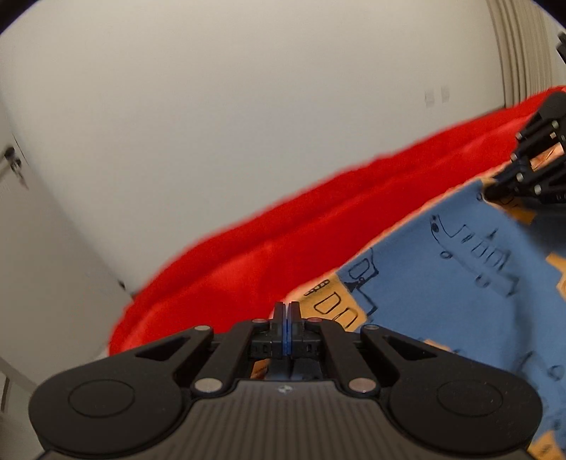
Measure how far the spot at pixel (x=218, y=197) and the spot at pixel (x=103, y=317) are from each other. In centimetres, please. It comes to 83.5 centimetres.
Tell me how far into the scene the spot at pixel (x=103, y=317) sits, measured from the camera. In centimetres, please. Depth: 101.1 centimetres.
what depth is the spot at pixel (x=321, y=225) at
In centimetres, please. Estimated at 27.2 centimetres.
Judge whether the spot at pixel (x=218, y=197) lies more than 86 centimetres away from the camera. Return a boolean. True
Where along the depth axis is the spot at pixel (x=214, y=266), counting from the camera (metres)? I'd estimate 0.281 metres.
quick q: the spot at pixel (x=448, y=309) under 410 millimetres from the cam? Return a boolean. True
